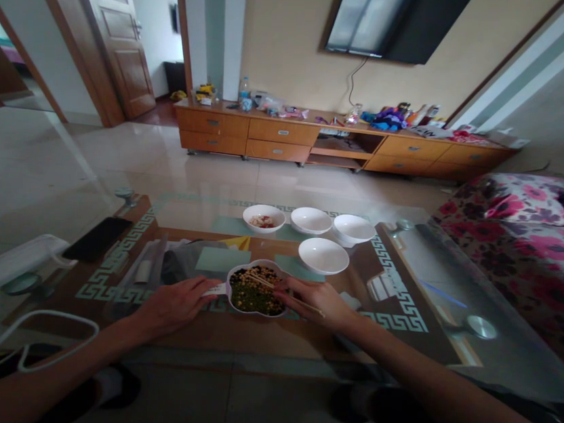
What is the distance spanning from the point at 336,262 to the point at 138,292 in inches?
16.92

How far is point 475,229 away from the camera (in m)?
1.131

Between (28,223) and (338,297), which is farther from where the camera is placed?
(28,223)

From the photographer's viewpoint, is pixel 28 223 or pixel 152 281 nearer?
pixel 152 281

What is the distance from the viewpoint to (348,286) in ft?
2.886

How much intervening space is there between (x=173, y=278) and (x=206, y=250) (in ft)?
1.002

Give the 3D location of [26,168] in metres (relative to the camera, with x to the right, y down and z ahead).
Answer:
(-1.684, -0.374, 1.202)

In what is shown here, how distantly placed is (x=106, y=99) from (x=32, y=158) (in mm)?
995

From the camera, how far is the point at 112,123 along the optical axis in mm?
1951

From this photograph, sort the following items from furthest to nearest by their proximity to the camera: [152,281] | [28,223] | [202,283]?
1. [28,223]
2. [152,281]
3. [202,283]

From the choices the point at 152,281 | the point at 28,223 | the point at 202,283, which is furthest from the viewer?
the point at 28,223

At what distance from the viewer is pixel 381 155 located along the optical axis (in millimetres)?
1821

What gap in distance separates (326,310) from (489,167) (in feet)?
8.250

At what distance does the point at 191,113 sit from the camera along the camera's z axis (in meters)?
1.425

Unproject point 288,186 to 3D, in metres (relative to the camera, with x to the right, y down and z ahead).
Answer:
(0.047, -0.302, 1.899)

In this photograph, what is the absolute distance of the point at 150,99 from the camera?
8.481ft

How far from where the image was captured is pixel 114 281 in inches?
25.27

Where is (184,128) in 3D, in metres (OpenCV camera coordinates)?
(-0.726, -0.817, 1.489)

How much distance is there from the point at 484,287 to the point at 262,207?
116.6cm

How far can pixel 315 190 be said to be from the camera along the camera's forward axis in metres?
1.955

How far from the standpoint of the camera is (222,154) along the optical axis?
178.4 cm

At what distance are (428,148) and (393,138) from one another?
309mm
